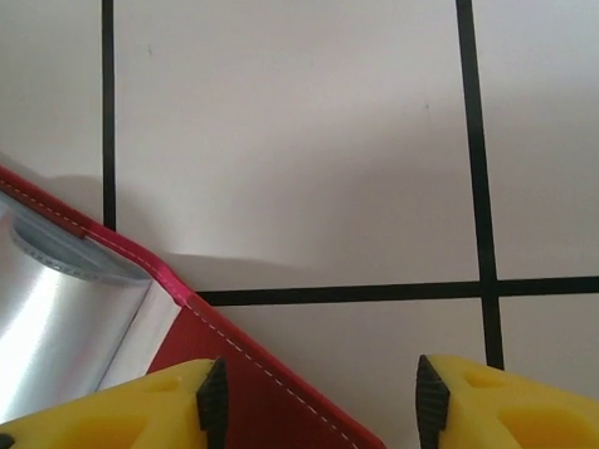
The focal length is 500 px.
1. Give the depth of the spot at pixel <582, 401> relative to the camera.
7.1 centimeters
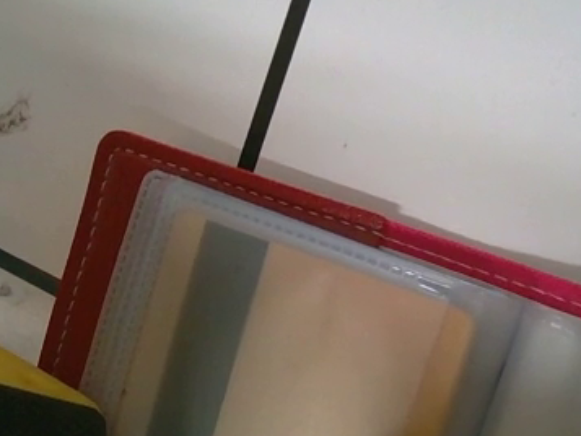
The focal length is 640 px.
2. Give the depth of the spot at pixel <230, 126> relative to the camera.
12.4 centimeters
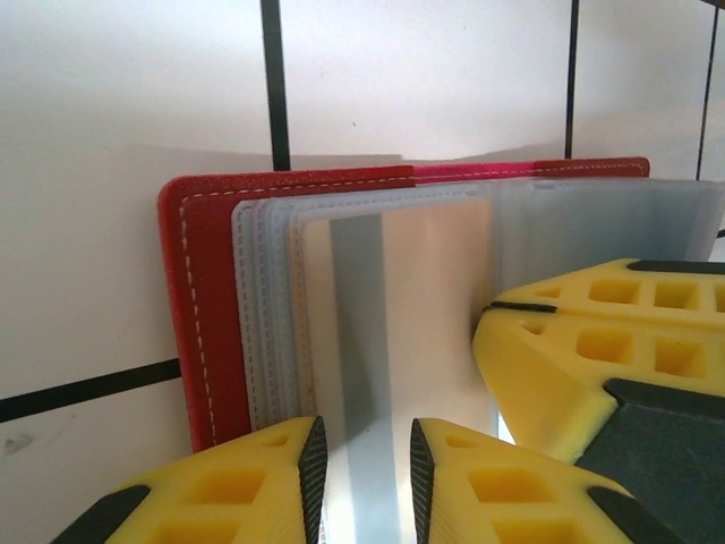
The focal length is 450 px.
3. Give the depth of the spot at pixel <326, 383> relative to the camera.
9.2 centimeters
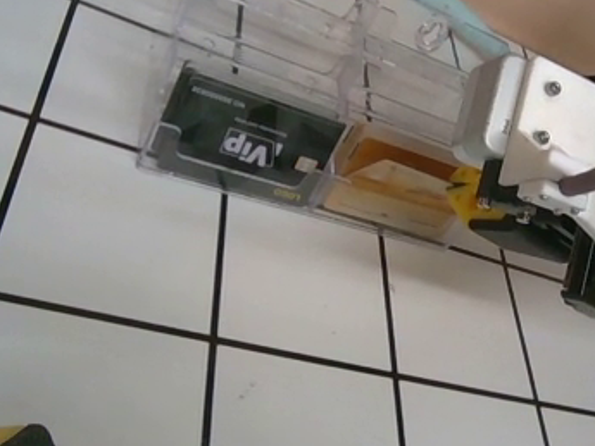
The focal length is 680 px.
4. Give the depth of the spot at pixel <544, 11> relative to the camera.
67.9 centimeters
